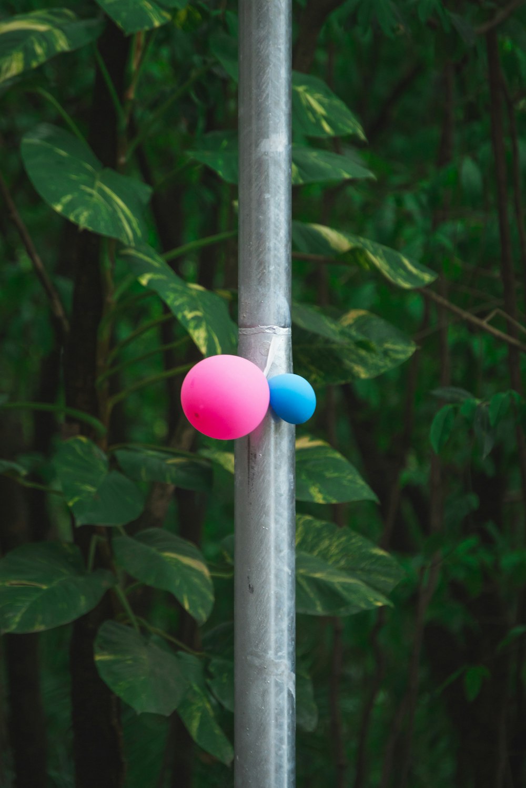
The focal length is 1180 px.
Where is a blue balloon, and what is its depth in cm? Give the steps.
Pixel: (292, 398)
Edge pixels: (276, 375), (306, 420)
Span in the image = √((306 − 276)² + (420 − 375)²) = 54 px
Actual span ≈ 6.2 cm
Distance = focal length × actual span ÷ span in the image = 1180 × 6.2 ÷ 54 = 135.5 cm
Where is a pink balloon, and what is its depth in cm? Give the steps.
Pixel: (225, 396)
Edge pixels: (181, 396), (269, 397)
Span in the image = √((269 − 181)² + (397 − 396)²) = 88 px
Actual span ≈ 9.6 cm
Distance = focal length × actual span ÷ span in the image = 1180 × 9.6 ÷ 88 = 128.7 cm
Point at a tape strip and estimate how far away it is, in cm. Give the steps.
Pixel: (266, 330)
Edge pixels: (239, 330), (291, 331)
Span in the image = √((291 − 239)² + (331 − 330)²) = 52 px
Actual span ≈ 6.1 cm
Distance = focal length × actual span ÷ span in the image = 1180 × 6.1 ÷ 52 = 138.4 cm
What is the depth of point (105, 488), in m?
1.998
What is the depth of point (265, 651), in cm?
136.9
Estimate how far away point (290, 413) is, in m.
1.338
